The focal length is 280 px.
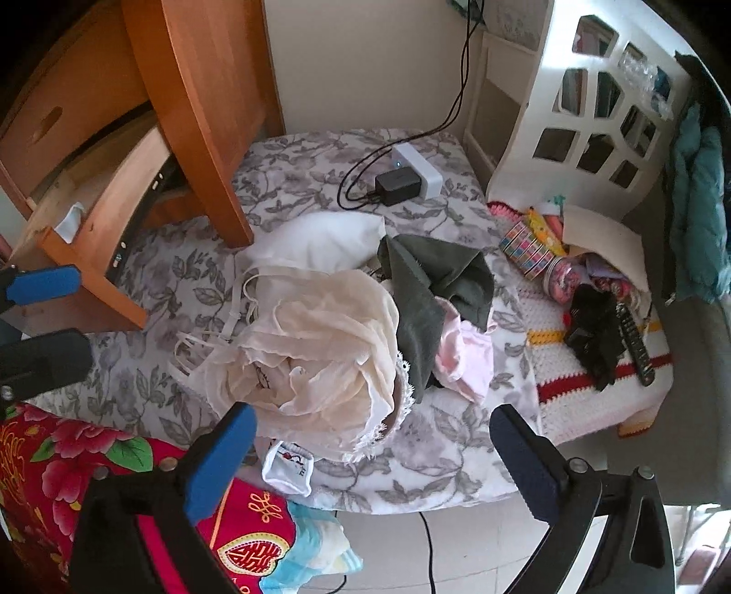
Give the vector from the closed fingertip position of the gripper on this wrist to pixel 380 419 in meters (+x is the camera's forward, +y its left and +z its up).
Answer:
(0.060, -0.007, -0.032)

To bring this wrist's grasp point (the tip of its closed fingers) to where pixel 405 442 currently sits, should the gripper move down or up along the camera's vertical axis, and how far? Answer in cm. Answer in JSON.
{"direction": "down", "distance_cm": 9.3}

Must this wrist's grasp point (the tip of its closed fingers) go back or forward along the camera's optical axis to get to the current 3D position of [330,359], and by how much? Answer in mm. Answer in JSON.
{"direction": "forward", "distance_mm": 67}

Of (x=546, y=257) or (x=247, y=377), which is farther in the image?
(x=546, y=257)

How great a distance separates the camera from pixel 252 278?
36.0cm

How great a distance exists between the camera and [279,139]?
516 mm

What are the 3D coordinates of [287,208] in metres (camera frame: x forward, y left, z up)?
(0.415, 0.132, 0.181)

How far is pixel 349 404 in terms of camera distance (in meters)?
0.192

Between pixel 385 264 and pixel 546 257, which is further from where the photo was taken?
pixel 546 257

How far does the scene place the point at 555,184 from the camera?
37.9cm

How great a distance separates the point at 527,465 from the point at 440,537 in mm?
765

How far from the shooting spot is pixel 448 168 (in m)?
0.460

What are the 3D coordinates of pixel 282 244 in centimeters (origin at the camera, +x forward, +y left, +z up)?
(29.4, 9.6, 8.4)

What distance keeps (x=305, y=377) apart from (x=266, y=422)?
0.065m

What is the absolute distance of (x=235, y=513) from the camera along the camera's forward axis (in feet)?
0.506

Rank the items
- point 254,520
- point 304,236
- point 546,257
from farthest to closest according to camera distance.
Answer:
point 546,257, point 304,236, point 254,520

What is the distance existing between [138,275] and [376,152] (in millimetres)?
504

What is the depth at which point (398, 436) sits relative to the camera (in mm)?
282

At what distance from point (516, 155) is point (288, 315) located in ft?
1.284

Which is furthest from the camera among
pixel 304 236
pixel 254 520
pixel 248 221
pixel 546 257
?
pixel 248 221

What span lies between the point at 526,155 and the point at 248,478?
21.94 inches

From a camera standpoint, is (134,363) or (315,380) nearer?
(315,380)

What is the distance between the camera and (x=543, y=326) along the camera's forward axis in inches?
13.39

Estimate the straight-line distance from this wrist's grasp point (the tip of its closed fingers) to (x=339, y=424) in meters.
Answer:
0.081

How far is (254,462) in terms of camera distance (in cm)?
26.6

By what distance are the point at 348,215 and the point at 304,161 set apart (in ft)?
0.820

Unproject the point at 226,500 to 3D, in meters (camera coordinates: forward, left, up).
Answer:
(0.160, 0.108, -0.135)
